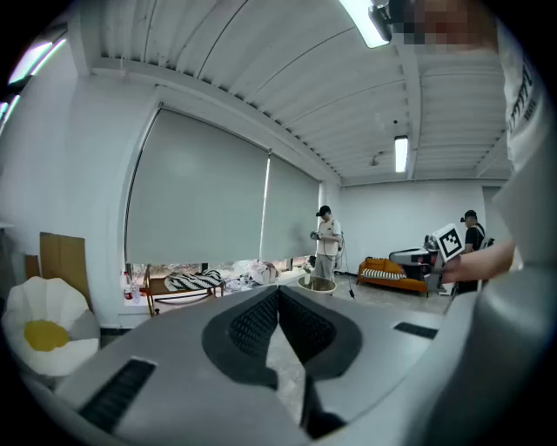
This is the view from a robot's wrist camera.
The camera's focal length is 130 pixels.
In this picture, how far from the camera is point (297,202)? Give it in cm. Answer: I'd estimate 265.4 cm.
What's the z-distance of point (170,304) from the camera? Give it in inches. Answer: 37.3 in, roughly.
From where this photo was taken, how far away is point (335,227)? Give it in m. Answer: Somewhere near 2.168 m.
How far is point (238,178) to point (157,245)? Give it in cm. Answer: Somewhere around 130.5 cm.
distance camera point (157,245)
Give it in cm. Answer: It's roughly 110.2 cm from the lens.
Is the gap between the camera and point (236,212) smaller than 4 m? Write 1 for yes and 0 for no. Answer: 1
